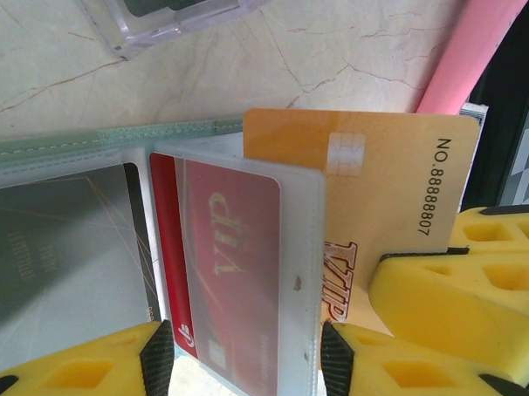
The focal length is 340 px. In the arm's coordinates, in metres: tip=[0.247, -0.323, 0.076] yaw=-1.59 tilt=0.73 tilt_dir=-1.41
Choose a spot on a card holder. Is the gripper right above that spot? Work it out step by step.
Card holder: at (76, 259)
Where the gripper would land: (166, 277)
Offset right in the image ≈ -0.026 m
Offset up in the image ≈ 0.012 m
Image right, in the arm's axes = (cos(yaw), sin(yaw)) = (cos(-1.59), sin(-1.59)) = (-0.019, -1.000)
Image up, in the arm's axes = (-sin(yaw), cos(yaw)) = (1.000, -0.019)
Move = offset right · image right + offset up · image up = -0.026 · (-0.019, -1.000) + 0.012 · (1.000, -0.019) = (0.012, 0.026) m
Goal = tip + move = (0.247, -0.323) + (0.012, 0.026) = (0.259, -0.297) m
Length of the move = √(0.012² + 0.026²) = 0.029 m
Lined up (within 0.02 m)? 0.029 ≥ 0.02, so no
